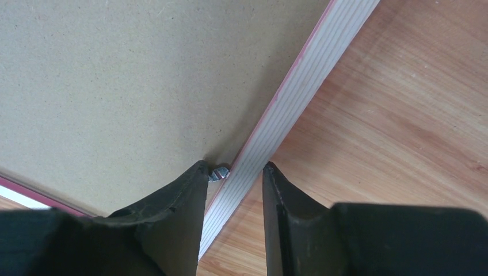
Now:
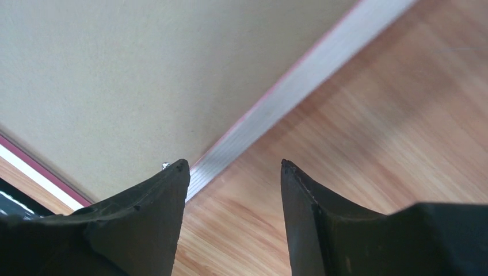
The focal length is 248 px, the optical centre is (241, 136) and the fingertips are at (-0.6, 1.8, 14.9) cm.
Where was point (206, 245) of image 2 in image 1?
[240, 253]
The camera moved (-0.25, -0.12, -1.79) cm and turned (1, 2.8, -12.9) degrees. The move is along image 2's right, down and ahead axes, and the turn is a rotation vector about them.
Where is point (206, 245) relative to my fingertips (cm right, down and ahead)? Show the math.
In image 1: (240, 253)
Lens distortion: small
Corrected for the turn = (240, 253) rotated by (-1, -2.8, 12.9) degrees = (201, 254)
Shift in y = 254 - 245 = 9 px, too small to triangulate
Depth by eye ≈ 22.7 cm
Right of the camera = (x - centre x) * depth / focal length = (206 - 241) * 22.7 / 248 = -3.2 cm
Down from the camera = (y - centre y) * depth / focal length = (245 - 136) * 22.7 / 248 = 10.0 cm
From the fingertips = (right, down, depth) - fingertips = (-3.2, 10.0, 22.7) - (-0.6, 1.8, 14.9) = (-2.6, 8.2, 7.8) cm
Would closing now pinch that exact spot? no
